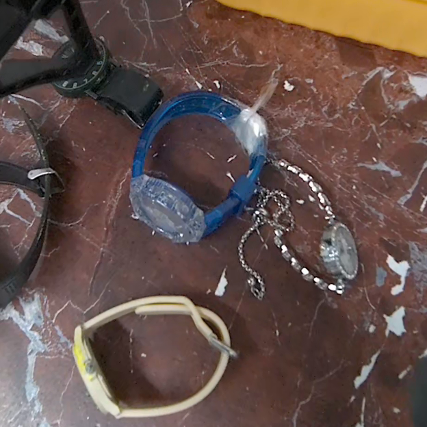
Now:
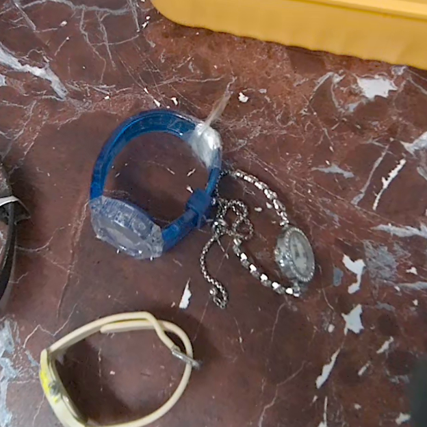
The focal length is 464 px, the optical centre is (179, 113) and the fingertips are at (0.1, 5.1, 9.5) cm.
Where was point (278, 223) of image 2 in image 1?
[322, 217]
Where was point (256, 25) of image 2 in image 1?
[307, 12]
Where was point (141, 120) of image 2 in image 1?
[184, 101]
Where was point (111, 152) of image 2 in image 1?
[152, 131]
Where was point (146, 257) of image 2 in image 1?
[183, 241]
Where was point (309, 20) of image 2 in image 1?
[366, 10]
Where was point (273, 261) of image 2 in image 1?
[314, 256]
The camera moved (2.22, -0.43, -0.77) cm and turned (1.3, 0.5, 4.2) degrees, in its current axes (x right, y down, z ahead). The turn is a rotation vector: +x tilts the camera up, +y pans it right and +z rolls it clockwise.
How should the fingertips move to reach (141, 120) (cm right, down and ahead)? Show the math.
Match in image 1: (184, 101)
Lens distortion: small
Corrected for the turn = (184, 101) rotated by (-1.3, -0.5, -4.2) degrees = (179, 111)
Shift in x = 179 - 141 = 38 px
Pixels from centre = 179 - 179 = 0 px
Depth = (focal length · move right - pixels from centre · move ahead) / shift = (464 · 2.22 - 0 · (-0.77)) / 38 = (1030.08 - 0) / 38 = 1030.08 / 38 = 27.1 cm
Right of the camera = (x - centre x) · depth / focal length = (141 - 179) · 27.1 / 464 = -2.2 cm
Down from the camera = (y - centre y) · depth / focal length = (120 - 113) · 27.1 / 464 = 0.4 cm
Offset = (right, down, depth) - fingertips = (-2.2, 0.4, 27.1) - (0.1, 5.1, 9.5) = (-2.3, -4.7, 17.6) cm
Between the fingers? no
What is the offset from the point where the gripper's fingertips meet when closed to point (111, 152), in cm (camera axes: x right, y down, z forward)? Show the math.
Match in image 1: (152, 131)
Lens distortion: small
Corrected for the turn = (152, 131) rotated by (-1.3, -0.5, -4.2) degrees = (150, 144)
Shift in x = 150 - 111 = 39 px
Pixels from centre = 150 - 179 = -29 px
Depth = (focal length · move right - pixels from centre · move ahead) / shift = (464 · 2.22 - (-29) · (-0.77)) / 39 = (1030.08 - 22.33) / 39 = 1007.75 / 39 = 25.8 cm
Right of the camera ≈ -3.8 cm
Down from the camera ≈ 2.0 cm
Offset = (right, down, depth) - fingertips = (-3.8, 2.0, 25.8) - (0.1, 5.1, 9.5) = (-3.9, -3.1, 16.3) cm
Between the fingers? no
